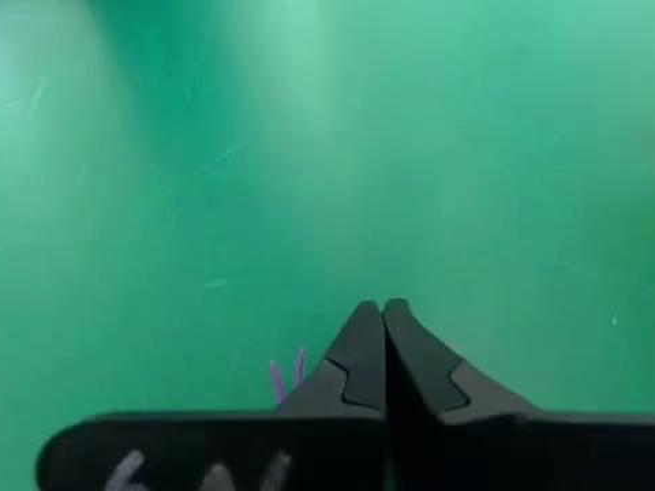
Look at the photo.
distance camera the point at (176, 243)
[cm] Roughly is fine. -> About 13 cm.
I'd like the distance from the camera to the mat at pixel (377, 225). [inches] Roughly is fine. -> Around 5 in.
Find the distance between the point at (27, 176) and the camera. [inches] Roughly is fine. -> Maybe 6 in.
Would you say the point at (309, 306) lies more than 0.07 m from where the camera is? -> yes
